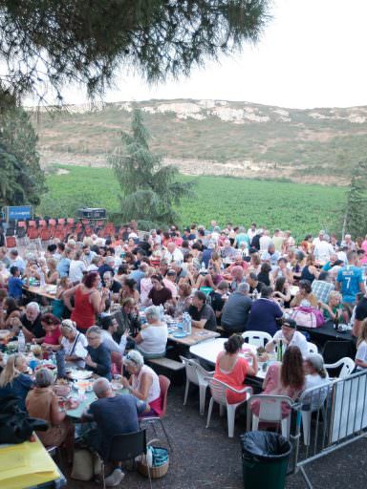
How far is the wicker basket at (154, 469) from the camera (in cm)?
496.1
